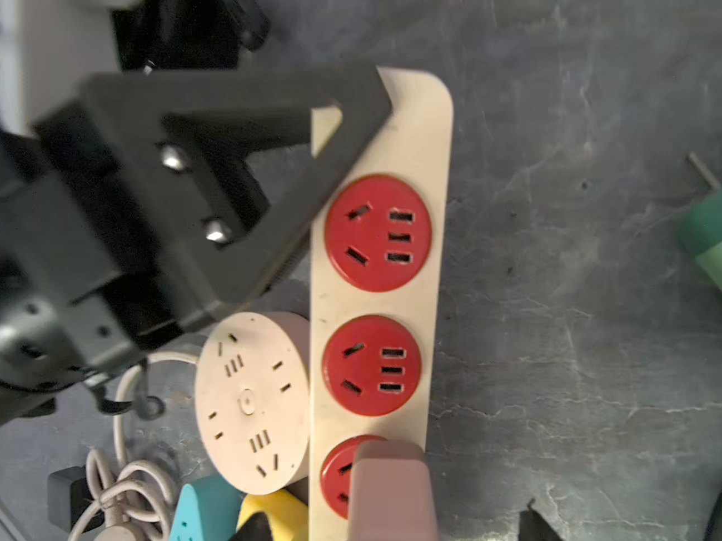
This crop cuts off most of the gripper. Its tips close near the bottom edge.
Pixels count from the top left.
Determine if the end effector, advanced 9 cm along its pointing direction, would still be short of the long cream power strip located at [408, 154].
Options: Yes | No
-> No
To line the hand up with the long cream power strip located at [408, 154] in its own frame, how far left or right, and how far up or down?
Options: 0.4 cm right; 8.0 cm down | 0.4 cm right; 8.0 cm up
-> 0.4 cm right; 8.0 cm up
